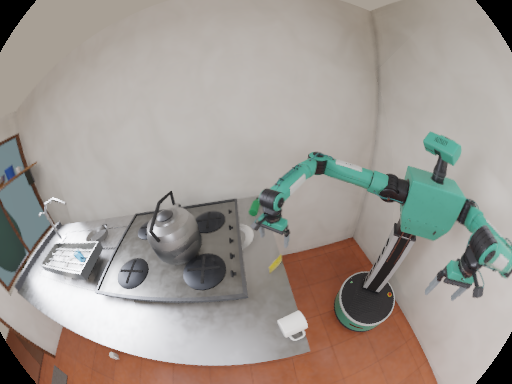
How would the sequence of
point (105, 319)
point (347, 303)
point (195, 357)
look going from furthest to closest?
point (347, 303), point (105, 319), point (195, 357)

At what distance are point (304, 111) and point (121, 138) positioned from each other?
1515 mm

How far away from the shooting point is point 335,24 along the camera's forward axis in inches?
34.06

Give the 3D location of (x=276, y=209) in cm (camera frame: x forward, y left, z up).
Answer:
(60.1, -7.1, -6.0)

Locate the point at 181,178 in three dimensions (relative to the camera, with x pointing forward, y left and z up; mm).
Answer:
(1382, 625, 113)

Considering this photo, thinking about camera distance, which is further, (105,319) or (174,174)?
(174,174)

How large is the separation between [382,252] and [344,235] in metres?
1.06

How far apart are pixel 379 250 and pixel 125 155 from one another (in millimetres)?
2705

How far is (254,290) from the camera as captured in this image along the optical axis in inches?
29.78

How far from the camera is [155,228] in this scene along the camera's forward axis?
803 mm

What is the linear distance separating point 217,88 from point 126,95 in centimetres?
74.1

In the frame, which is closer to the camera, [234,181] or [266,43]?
[266,43]

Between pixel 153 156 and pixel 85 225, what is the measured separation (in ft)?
4.15

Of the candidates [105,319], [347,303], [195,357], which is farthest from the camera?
[347,303]

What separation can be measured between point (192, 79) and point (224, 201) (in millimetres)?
970

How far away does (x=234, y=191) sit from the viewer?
151.7 centimetres

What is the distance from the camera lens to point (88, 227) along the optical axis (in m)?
1.25

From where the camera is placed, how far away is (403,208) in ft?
2.02

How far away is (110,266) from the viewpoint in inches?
32.51

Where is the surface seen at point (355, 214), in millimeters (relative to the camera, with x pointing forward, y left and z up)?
(1909, -1221, -276)

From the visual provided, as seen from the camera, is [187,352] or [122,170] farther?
[122,170]

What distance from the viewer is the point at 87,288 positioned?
659mm

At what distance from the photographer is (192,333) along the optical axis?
56.0 centimetres
